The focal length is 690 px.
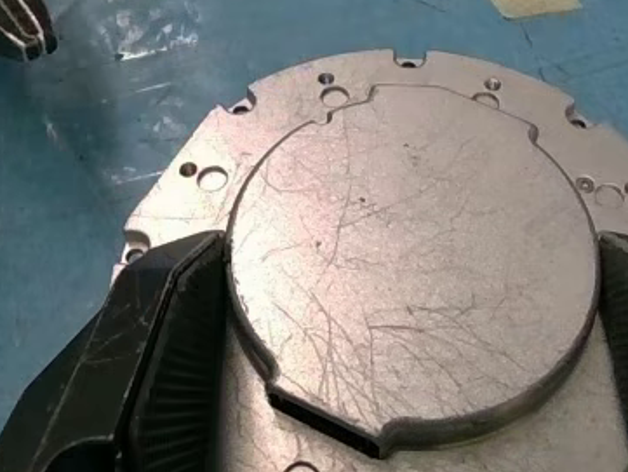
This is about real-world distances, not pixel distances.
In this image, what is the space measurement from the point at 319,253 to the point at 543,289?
3.1 centimetres

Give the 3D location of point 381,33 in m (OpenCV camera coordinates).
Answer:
(0.019, -0.056, 0.185)

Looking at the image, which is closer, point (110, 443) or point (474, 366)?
point (110, 443)

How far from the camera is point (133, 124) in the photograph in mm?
172

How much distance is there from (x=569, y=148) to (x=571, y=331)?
0.122ft

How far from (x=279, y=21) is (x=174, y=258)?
0.12m

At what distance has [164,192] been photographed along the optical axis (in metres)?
0.11

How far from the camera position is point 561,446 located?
8.7cm

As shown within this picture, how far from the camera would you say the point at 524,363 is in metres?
0.09

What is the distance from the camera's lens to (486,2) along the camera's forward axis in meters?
0.19

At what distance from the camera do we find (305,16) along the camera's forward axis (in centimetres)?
18.9

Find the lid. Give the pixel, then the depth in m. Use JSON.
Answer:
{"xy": [414, 269], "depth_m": 0.095}

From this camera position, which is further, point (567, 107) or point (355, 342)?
point (567, 107)

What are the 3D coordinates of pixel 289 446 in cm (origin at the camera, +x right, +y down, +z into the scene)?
(-0.3, 2.6, 8.8)

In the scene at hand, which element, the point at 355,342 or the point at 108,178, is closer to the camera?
the point at 355,342

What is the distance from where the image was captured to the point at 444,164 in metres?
0.10

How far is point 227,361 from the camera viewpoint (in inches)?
3.75

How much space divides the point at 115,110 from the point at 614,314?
0.13 m
